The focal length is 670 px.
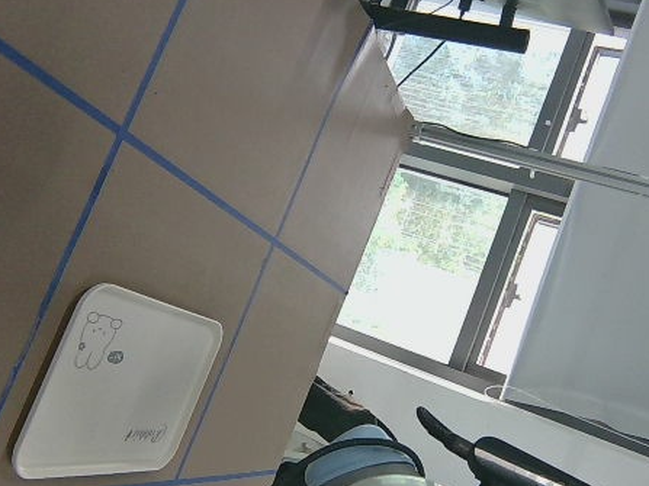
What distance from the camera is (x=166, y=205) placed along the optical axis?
0.807 meters

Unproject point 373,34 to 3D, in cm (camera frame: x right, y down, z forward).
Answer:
(8.4, -35.4, 116.4)

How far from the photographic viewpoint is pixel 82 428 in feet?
2.560

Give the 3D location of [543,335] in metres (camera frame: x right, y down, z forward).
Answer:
(0.805, 0.341, 2.428)

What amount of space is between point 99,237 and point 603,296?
209.5cm

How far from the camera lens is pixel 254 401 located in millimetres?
1183

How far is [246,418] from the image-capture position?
1.173 m

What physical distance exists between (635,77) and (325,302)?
6.323 ft

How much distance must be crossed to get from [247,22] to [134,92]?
203 millimetres

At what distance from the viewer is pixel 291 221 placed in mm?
1103

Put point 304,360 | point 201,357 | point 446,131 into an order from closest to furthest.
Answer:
point 201,357, point 304,360, point 446,131

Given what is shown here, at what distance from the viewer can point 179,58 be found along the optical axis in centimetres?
75.3

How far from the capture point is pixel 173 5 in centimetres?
72.2

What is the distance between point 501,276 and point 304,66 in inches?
75.89

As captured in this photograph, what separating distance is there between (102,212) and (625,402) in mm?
2110

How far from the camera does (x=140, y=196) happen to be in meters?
0.761

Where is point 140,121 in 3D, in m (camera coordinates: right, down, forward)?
(-0.193, -0.128, 0.727)

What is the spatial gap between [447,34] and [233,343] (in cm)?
67.0

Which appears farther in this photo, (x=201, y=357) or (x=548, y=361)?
(x=548, y=361)

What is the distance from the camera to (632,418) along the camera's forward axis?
226.4 cm

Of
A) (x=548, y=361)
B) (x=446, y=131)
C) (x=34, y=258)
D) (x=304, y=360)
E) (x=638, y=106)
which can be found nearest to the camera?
(x=34, y=258)

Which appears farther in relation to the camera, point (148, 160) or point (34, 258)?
point (148, 160)

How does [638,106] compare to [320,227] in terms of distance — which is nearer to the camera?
[320,227]
